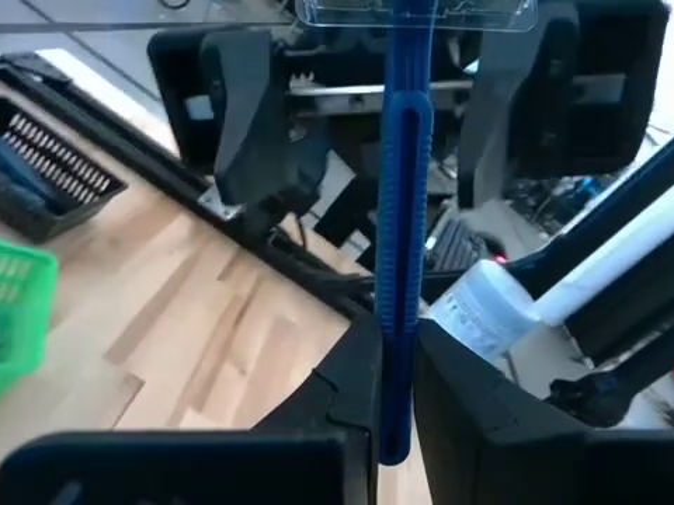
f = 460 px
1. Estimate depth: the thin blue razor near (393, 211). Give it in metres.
0.093
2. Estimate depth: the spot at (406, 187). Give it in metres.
0.092
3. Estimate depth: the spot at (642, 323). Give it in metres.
3.300
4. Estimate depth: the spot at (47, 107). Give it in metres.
0.582
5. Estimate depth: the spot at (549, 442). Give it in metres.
0.043
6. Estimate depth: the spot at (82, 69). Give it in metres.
0.697
